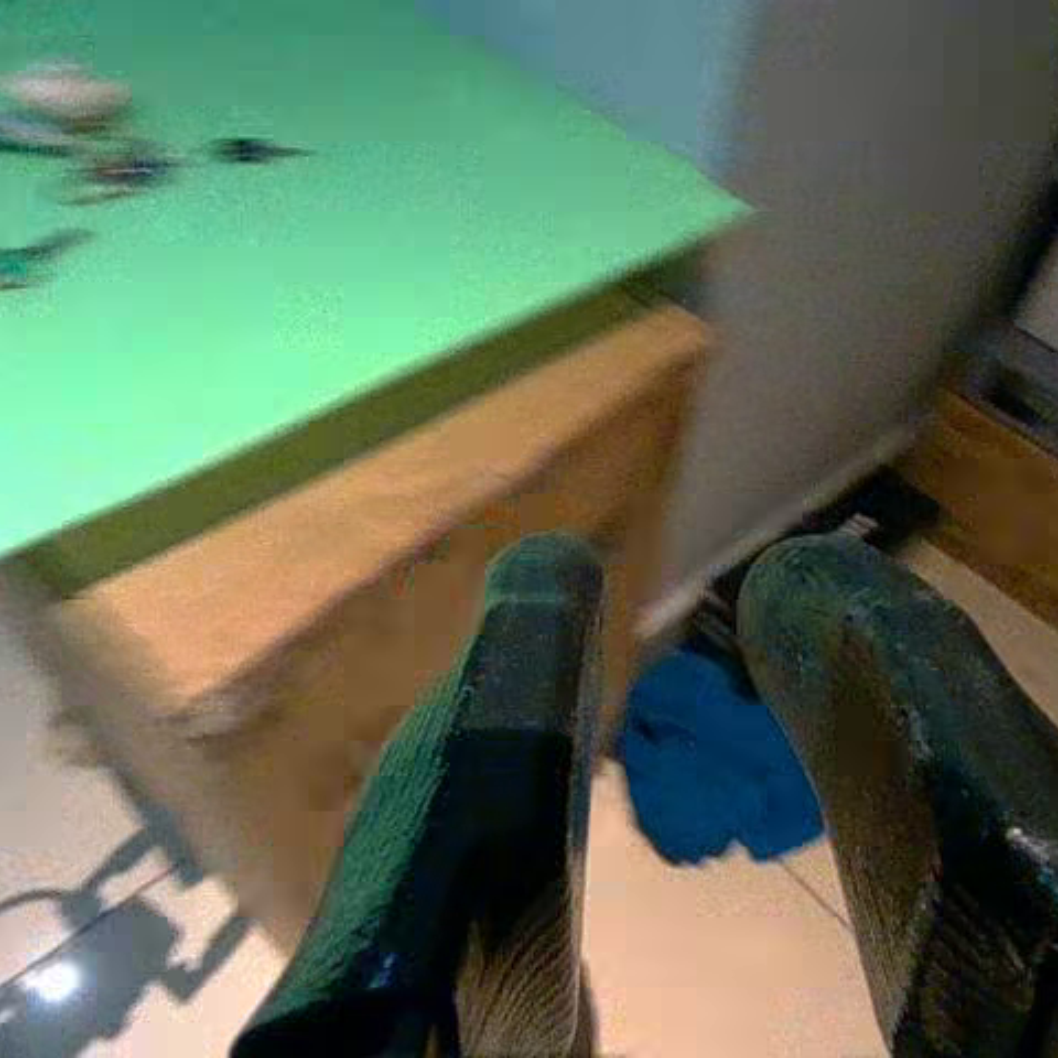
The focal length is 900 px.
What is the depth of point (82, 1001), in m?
0.654
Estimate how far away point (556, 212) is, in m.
0.446
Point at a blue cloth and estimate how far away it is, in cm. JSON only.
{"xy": [715, 761], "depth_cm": 82.7}
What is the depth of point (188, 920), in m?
0.695
